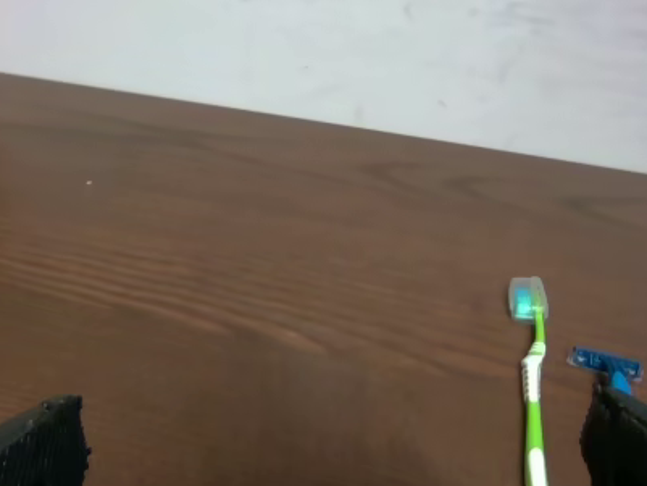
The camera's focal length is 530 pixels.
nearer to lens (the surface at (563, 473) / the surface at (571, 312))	the surface at (563, 473)
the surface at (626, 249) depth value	0.449 metres
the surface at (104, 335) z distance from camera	0.316 metres
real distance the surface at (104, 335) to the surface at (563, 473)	0.287 metres
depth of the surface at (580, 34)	0.516 metres
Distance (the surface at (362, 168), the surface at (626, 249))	0.249 metres
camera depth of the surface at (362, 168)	0.527 metres
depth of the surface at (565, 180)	0.548 metres
